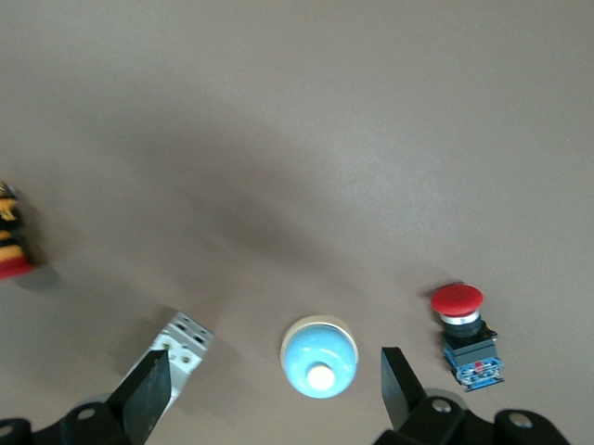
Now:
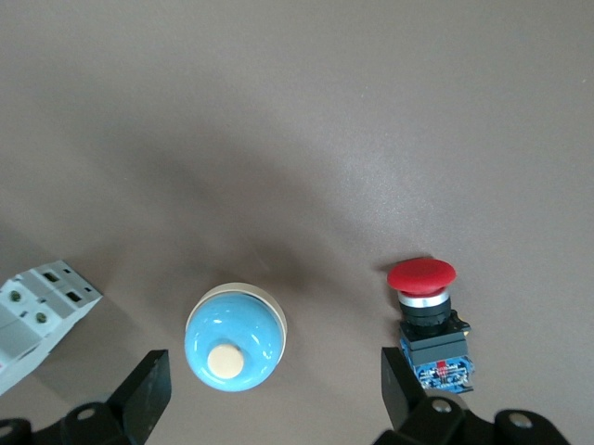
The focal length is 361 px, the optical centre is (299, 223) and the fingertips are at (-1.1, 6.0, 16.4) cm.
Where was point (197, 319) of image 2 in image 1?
[292, 348]
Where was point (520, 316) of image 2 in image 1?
[535, 321]
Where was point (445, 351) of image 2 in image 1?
[480, 354]
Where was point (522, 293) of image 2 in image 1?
[536, 303]
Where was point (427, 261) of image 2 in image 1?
[460, 288]
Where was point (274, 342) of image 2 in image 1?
[350, 358]
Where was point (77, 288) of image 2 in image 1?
[198, 332]
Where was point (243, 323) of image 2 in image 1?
[326, 348]
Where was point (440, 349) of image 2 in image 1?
[476, 353]
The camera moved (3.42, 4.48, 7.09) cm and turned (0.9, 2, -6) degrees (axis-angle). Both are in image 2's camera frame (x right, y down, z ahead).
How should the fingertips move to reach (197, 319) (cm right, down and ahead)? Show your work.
In image 1: (292, 348)
Lens distortion: small
Corrected for the turn = (292, 348) rotated by (-0.9, -2, 6) degrees = (266, 353)
Shift in x = 266 − 197 = 69 px
Pixels from centre = 266 − 299 = -33 px
Depth = (focal length × move right − pixels from centre × move ahead) / shift = (361 × 3.42 − (-33) × 7.09) / 69 = (1234.62 − (-233.97)) / 69 = 1468.59 / 69 = 21.3 cm
Right of the camera = (x − centre x) × depth / focal length = (197 − 299) × 21.3 / 361 = -6.0 cm
Down from the camera = (y − centre y) × depth / focal length = (319 − 223) × 21.3 / 361 = 5.7 cm
Offset = (right, down, depth) − fingertips = (-6.0, 5.7, 21.3) − (-1.1, 6.0, 16.4) = (-4.9, -0.3, 4.9) cm
Would the fingertips close on that exact spot? no
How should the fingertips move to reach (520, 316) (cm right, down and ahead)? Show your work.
In image 1: (535, 321)
Lens distortion: small
Corrected for the turn = (535, 321) rotated by (-0.9, -2, 6) degrees = (507, 348)
Shift in y = 348 − 316 = 32 px
Pixels from centre = 348 − 223 = 125 px
Depth = (focal length × move down − pixels from centre × move ahead) / shift = (361 × 4.48 − 125 × 7.09) / 32 = (1617.28 − 886.25) / 32 = 731.03 / 32 = 22.8 cm
Right of the camera ≈ 14.1 cm
Down from the camera ≈ 6.0 cm
Offset = (right, down, depth) − fingertips = (14.1, 6.0, 22.8) − (-1.1, 6.0, 16.4) = (15.2, 0.0, 6.4) cm
Would the fingertips close on that exact spot? no
